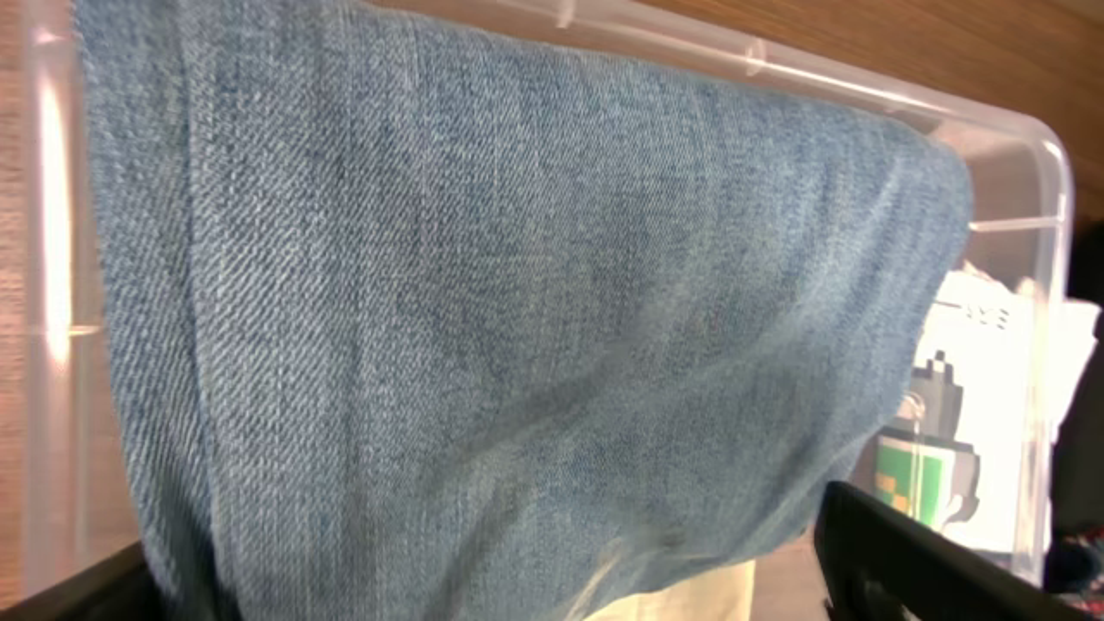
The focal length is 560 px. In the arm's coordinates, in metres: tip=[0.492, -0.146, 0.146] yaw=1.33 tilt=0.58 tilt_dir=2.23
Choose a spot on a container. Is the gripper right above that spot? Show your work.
Container: at (1006, 145)
Where the gripper would land: (416, 386)
Offset right in the picture ≈ 0.173 m
Offset up in the picture ≈ 0.090 m
Picture right, in the arm's axes = (cos(yaw), sin(yaw)) = (cos(1.33), sin(1.33)) = (0.238, 0.971)
Picture up, in the arm's axes = (-sin(yaw), cos(yaw)) = (-0.971, 0.238)
Move = offset right * picture right + offset up * picture up = 0.173 * (0.238, 0.971) + 0.090 * (-0.971, 0.238) = (-0.046, 0.189) m
New position = tip + move = (0.492, -0.146) + (-0.046, 0.189) = (0.446, 0.043) m
Distance to move = sqrt((-0.046)^2 + 0.189^2) = 0.195 m
Lined up (within 0.02 m)? 0.195 >= 0.02, so no
